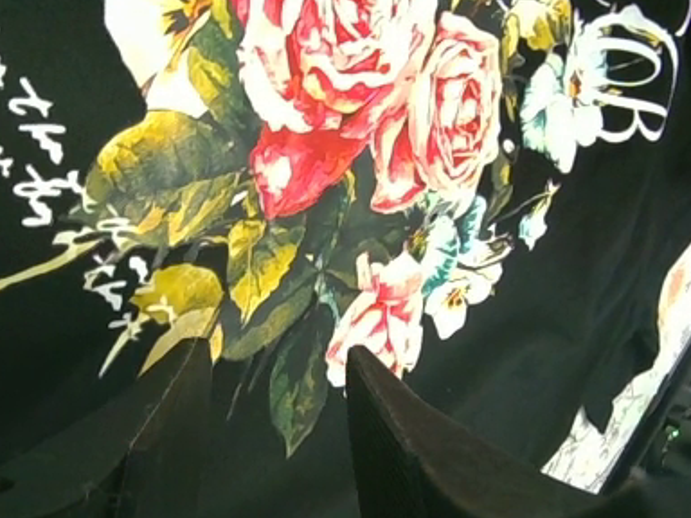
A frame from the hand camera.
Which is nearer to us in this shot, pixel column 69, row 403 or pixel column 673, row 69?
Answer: Pixel column 69, row 403.
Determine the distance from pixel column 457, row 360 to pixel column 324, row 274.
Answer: 9.1 centimeters.
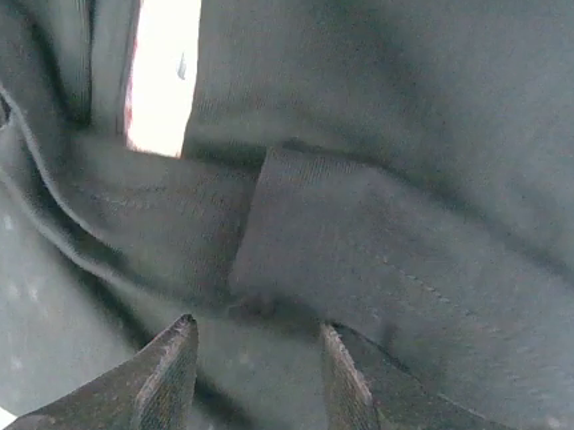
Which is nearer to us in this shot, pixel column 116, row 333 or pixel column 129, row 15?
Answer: Pixel column 129, row 15.
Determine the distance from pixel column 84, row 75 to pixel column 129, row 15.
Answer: 2.2 centimeters.
